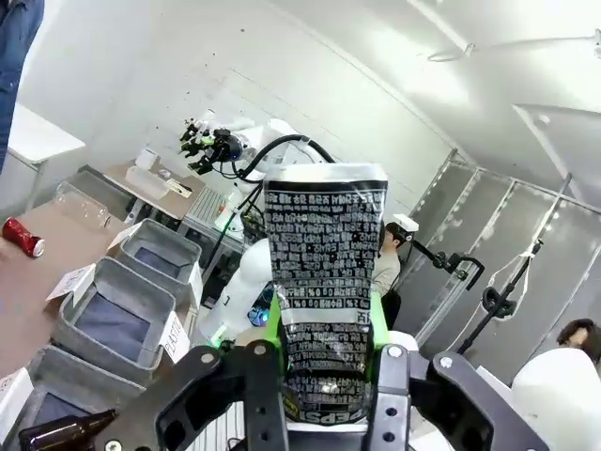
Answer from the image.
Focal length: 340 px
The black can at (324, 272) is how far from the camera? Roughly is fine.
0.1 metres.

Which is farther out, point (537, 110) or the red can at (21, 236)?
Point (537, 110).

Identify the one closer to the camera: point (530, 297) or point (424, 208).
Point (530, 297).

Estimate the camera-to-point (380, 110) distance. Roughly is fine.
3.7 metres.

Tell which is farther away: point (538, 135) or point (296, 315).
Point (538, 135).

